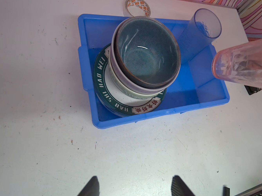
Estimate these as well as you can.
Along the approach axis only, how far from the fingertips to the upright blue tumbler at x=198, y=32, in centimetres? 30.5
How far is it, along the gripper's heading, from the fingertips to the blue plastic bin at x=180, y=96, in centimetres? 33.9
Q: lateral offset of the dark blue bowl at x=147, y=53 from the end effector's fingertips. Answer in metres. 0.033 to the right
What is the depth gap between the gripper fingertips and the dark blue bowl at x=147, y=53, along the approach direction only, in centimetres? 29.0
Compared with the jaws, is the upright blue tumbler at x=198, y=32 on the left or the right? right
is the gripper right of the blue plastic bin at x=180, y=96 No.
